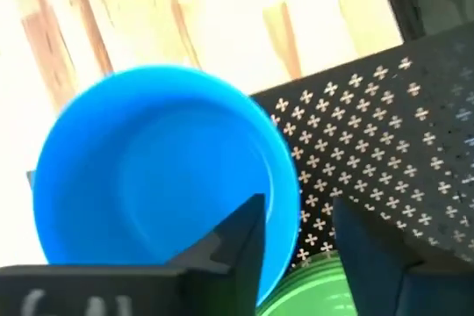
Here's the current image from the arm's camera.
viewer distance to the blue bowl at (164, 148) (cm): 16.6
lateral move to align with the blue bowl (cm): 7.7 to the left
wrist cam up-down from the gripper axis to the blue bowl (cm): 0.5 up
